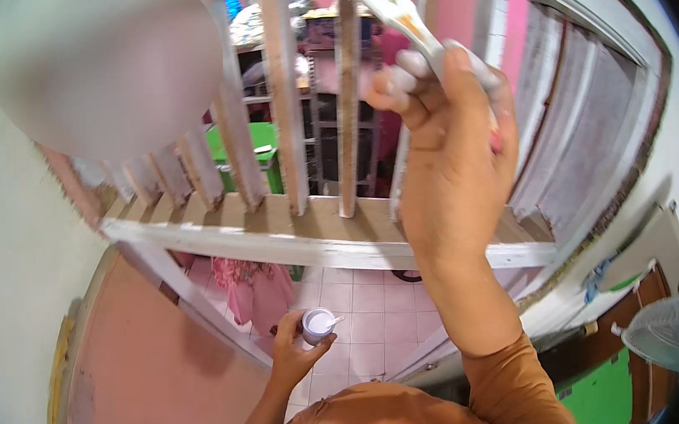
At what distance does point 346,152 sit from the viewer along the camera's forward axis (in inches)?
10.58

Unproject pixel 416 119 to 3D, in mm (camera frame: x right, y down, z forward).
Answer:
(51, -60, 155)

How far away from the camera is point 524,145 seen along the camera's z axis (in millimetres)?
231

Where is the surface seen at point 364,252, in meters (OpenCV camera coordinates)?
(0.031, 0.051, 0.318)

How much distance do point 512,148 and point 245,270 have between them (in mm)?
1232

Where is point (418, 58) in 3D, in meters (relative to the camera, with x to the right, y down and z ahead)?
(0.045, -0.085, 0.121)

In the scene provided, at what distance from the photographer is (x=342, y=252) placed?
320 mm

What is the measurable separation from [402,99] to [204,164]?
0.274 meters

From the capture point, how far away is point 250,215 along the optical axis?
0.345 m

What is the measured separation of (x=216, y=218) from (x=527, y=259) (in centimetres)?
46.4

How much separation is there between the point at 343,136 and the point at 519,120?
0.208 metres

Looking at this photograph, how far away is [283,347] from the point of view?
1.279ft

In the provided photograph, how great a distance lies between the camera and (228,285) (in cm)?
118.3

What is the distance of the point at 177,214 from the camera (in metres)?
0.351

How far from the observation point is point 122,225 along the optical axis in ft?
1.126

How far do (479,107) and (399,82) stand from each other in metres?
0.046

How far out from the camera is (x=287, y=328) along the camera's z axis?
0.409 m

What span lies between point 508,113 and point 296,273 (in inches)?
92.84
